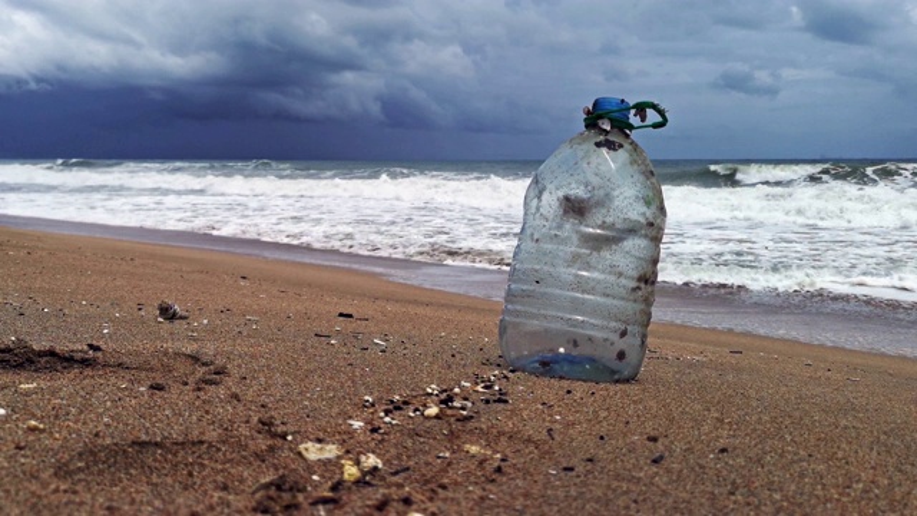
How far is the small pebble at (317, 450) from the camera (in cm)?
62.8
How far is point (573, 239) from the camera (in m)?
0.98
